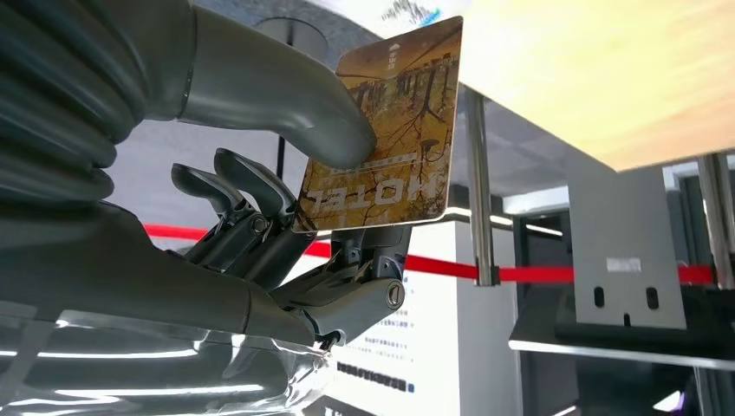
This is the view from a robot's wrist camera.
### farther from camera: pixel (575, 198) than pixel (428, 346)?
No.

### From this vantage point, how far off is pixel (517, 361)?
3.22m.

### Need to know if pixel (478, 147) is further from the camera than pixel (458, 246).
No.

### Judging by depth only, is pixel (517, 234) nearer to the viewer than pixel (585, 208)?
No.

